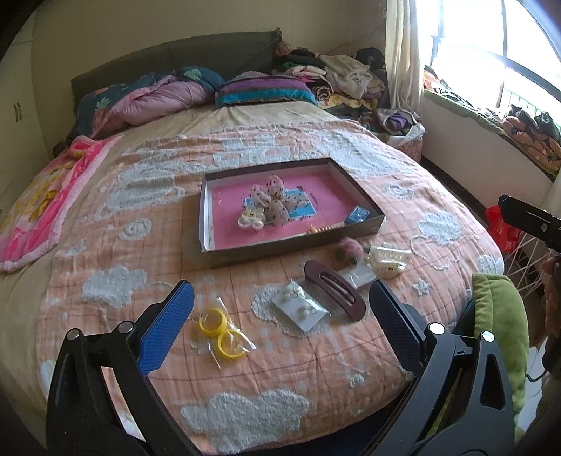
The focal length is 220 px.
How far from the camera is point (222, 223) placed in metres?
0.379

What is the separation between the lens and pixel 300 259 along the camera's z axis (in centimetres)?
32.2

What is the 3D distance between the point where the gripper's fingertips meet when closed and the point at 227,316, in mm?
157

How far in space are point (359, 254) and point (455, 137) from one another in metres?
1.721

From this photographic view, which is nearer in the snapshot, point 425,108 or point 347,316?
point 347,316

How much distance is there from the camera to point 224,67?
1549 millimetres

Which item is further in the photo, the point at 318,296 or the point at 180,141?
the point at 180,141

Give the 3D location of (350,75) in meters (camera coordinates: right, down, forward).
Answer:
(0.588, -1.231, 1.422)

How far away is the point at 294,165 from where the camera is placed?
1.603 ft

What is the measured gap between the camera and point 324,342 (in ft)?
0.762

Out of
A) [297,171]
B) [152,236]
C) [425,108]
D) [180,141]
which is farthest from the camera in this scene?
[425,108]

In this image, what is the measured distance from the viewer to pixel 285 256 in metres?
0.325

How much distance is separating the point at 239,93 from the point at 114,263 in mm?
1131

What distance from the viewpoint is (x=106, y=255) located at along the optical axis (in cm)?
30.9

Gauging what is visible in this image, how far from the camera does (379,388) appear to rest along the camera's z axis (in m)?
0.200

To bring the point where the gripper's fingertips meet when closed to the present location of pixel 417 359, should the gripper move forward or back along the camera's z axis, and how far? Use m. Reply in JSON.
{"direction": "back", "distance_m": 0.075}

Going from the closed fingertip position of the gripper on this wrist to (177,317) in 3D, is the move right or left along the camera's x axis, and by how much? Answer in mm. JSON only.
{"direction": "left", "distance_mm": 47}

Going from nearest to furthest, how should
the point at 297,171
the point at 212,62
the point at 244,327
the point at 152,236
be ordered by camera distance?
the point at 244,327 < the point at 152,236 < the point at 297,171 < the point at 212,62

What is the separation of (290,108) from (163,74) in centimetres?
93.2

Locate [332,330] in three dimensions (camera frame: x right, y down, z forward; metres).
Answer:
(0.067, 0.135, 0.245)

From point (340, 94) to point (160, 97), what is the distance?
138.6 cm

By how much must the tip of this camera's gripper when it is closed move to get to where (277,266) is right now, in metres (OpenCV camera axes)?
(-0.004, 0.028, 0.181)

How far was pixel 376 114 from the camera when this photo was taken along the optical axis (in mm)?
1469

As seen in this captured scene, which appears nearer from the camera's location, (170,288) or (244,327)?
(244,327)

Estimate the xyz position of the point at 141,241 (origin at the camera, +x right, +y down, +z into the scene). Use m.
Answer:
(-0.255, 0.033, 0.339)

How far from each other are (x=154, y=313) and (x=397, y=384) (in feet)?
1.038

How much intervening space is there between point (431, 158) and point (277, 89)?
142.1cm
